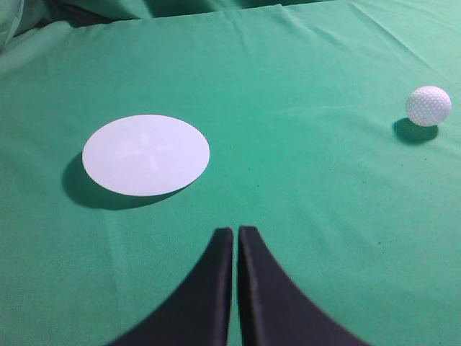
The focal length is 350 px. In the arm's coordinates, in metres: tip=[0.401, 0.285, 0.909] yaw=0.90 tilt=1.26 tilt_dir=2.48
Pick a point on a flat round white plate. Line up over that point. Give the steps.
Flat round white plate: pixel (146, 155)
Going straight down, the gripper lands: below the picture
Gap right in the picture ≈ -0.090 m
Gap up in the picture ≈ 0.195 m
Picture right, in the arm's axes = (cos(yaw), sin(yaw)) = (cos(0.90), sin(0.90)) = (0.622, 0.783)
Picture up, in the arm's axes = (-sin(yaw), cos(yaw)) = (-0.783, 0.622)
Move = gap right × picture right + gap up × picture up = -0.090 × (0.622, 0.783) + 0.195 × (-0.783, 0.622) = (-0.209, 0.051) m
New position = tip + move = (0.401, 0.285) + (-0.209, 0.051) = (0.192, 0.336) m
Distance to move = √((-0.209)² + 0.051²) = 0.215 m
Already lined up (within 0.02 m)? 0.215 ≥ 0.02, so no
